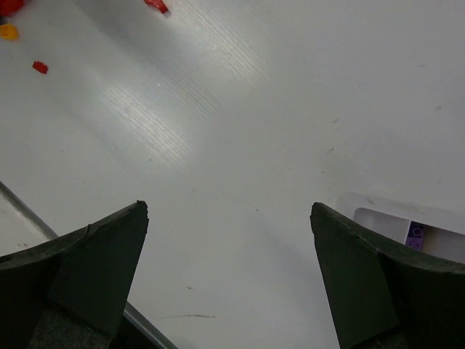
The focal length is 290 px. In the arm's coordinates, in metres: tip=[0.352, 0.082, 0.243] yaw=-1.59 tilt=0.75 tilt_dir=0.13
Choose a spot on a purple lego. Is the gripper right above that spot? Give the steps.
Purple lego: at (415, 236)
Going straight down, the gripper lands at: (260, 163)
Offset right in the picture ~ 0.178 m
Offset up in the picture ~ -0.075 m
Picture right, in the arm's axes = (cos(yaw), sin(yaw)) = (cos(-1.59), sin(-1.59)) = (-0.019, -1.000)
Picture up, in the arm's axes = (-sin(yaw), cos(yaw)) = (1.000, -0.019)
Move = offset right * picture right + offset up * picture up = 0.178 * (-0.019, -1.000) + (-0.075) * (1.000, -0.019) = (-0.078, -0.177) m
Goal = tip + move = (0.352, 0.082) + (-0.078, -0.177) = (0.274, -0.095) m
Distance to move = sqrt((-0.078)**2 + (-0.177)**2) = 0.193 m
Lined up (within 0.02 m)? 0.193 >= 0.02, so no
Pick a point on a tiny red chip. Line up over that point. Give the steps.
Tiny red chip: at (38, 65)
Going straight down, the gripper lands at: (260, 163)
Offset right in the picture ~ -0.310 m
Offset up in the picture ~ 0.133 m
Picture right, in the arm's axes = (cos(yaw), sin(yaw)) = (cos(-1.59), sin(-1.59)) = (-0.019, -1.000)
Picture up, in the arm's axes = (-sin(yaw), cos(yaw)) = (1.000, -0.019)
Move = offset right * picture right + offset up * picture up = -0.310 * (-0.019, -1.000) + 0.133 * (1.000, -0.019) = (0.139, 0.307) m
Goal = tip + move = (0.352, 0.082) + (0.139, 0.307) = (0.491, 0.389) m
Distance to move = sqrt(0.139**2 + 0.307**2) = 0.337 m
Lined up to begin with (within 0.02 m)? 0.337 >= 0.02, so no
